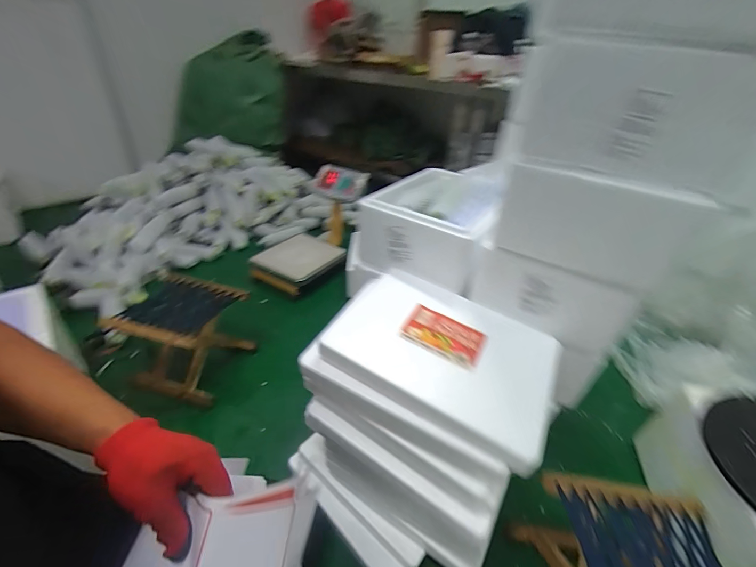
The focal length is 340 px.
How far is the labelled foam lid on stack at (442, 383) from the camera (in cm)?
57.3
